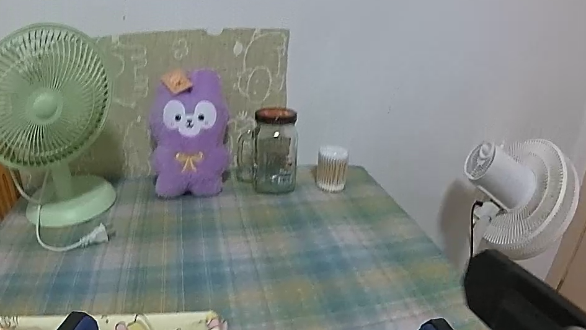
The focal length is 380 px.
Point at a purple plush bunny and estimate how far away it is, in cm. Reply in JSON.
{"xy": [190, 142], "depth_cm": 63.5}
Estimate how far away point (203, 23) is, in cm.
63.6
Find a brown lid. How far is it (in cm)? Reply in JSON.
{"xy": [275, 115], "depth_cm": 63.3}
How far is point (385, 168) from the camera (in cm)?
84.1
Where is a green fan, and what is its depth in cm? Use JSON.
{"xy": [43, 120], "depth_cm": 46.1}
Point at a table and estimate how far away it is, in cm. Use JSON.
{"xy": [312, 269], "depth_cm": 49.2}
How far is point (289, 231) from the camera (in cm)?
57.8
